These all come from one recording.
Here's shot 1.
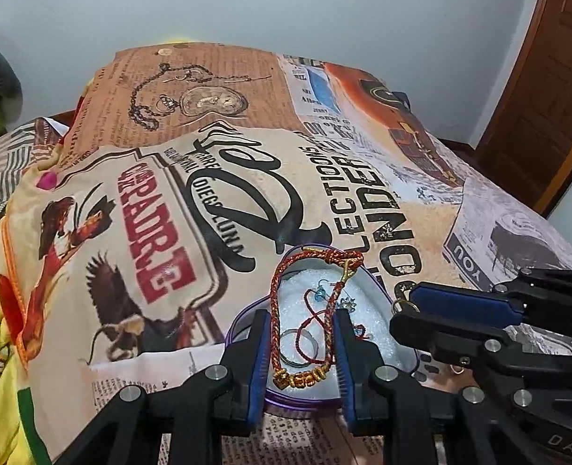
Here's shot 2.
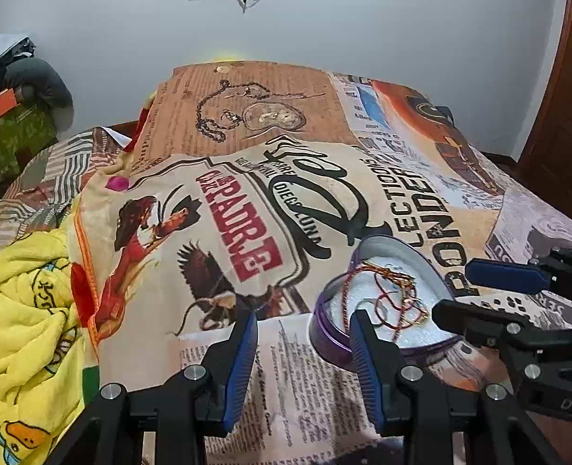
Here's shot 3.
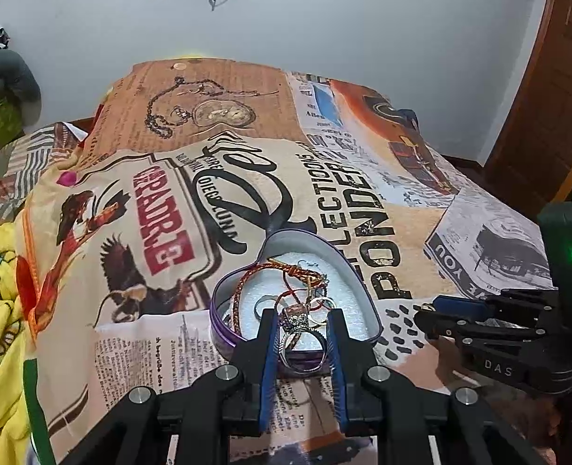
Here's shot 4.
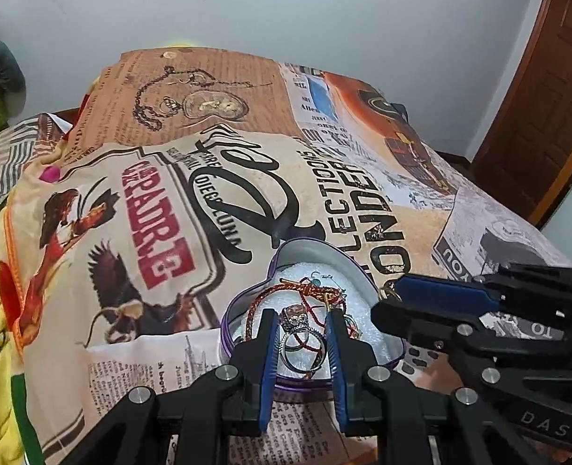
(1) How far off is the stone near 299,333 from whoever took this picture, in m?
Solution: About 0.151 meters.
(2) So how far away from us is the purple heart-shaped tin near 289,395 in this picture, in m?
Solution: About 0.134 meters.
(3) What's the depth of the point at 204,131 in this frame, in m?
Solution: About 0.396 meters.
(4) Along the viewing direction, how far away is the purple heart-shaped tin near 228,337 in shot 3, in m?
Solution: About 0.148 meters.
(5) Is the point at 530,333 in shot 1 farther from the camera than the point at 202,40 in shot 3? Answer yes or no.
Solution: No.
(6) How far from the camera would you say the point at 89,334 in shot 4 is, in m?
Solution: About 0.155 meters.
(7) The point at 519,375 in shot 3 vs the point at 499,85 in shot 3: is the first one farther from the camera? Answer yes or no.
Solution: No.
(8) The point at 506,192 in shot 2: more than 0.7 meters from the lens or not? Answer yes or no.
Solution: No.
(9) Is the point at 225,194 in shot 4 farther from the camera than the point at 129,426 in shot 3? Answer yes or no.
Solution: Yes.
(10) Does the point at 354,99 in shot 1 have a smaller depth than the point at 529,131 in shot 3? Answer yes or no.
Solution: Yes.
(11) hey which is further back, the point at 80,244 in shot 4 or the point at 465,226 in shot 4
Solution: The point at 465,226 in shot 4.
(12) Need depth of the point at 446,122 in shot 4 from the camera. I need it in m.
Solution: About 1.710 meters.
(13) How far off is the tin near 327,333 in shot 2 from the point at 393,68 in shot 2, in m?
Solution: About 1.568 meters.
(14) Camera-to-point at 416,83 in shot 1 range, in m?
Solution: About 1.465 meters.
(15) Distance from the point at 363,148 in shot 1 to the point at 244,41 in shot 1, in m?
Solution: About 1.069 meters.
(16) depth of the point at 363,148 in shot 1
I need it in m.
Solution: About 0.452 meters.
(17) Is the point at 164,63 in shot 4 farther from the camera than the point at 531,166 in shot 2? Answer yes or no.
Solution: No.
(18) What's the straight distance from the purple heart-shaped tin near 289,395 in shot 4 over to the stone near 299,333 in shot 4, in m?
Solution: About 0.035 meters.
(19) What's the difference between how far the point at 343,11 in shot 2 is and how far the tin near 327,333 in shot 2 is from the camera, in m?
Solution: About 0.901 meters.
